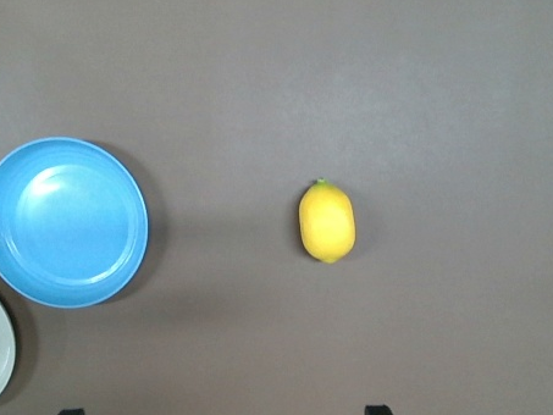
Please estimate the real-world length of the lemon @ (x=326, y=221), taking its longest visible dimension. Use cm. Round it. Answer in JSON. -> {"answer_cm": 9}
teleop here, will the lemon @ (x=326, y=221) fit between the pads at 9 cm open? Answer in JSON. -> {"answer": true}
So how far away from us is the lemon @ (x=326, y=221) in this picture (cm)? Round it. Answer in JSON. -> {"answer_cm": 50}
